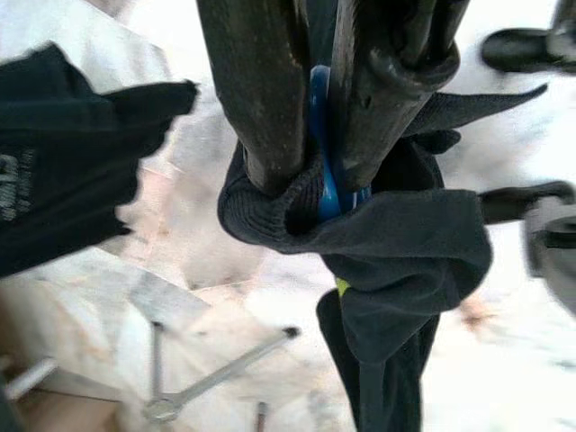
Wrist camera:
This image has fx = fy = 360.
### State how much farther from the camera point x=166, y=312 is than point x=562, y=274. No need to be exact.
0.67 m

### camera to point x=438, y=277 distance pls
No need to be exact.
0.12 m

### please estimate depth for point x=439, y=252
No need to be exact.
0.10 m

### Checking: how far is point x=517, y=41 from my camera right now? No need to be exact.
0.57 m

